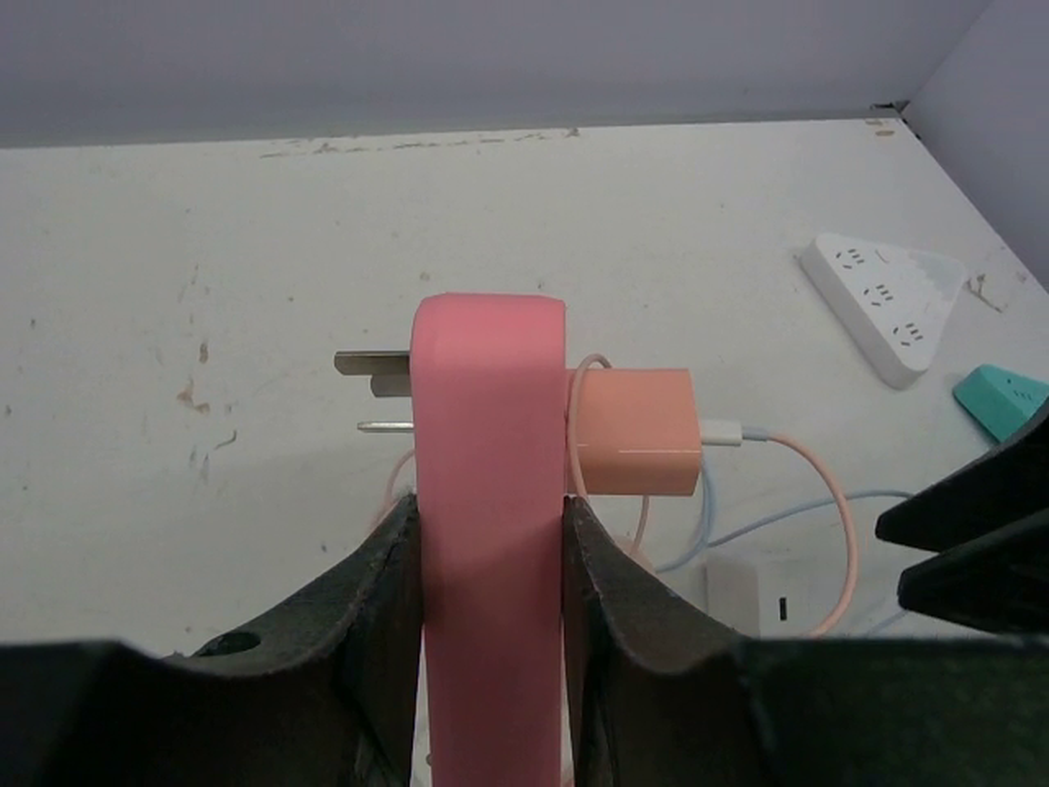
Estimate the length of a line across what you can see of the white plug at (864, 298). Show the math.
True span ≈ 11.9 cm
Endpoints: (807, 275), (943, 331)
Span in the image = √((943 − 807)² + (331 − 275)²) = 147 px
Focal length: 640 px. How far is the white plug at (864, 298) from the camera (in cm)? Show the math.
Distance from the camera = focal length × true span / span in the image = 640 × 11.9 / 147 = 51.8 cm
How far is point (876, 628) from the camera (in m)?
0.417
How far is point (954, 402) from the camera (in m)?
0.542
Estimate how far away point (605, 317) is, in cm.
50.1
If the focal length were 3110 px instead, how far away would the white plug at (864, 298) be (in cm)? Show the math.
Distance from the camera = focal length × true span / span in the image = 3110 × 11.9 / 147 = 251.8 cm
